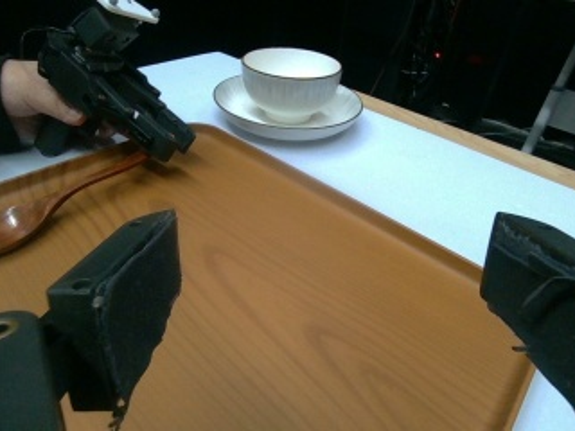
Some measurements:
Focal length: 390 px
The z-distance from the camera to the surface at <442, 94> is two hundred centimetres.
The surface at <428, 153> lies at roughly forty-four centimetres from the camera.
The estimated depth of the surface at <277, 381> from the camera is twenty-one centimetres.
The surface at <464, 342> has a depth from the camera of twenty-four centimetres.
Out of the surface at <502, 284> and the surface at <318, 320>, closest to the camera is the surface at <502, 284>.
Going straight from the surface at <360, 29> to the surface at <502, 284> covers one hundred sixty-five centimetres.
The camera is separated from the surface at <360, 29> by one hundred fifty-four centimetres.
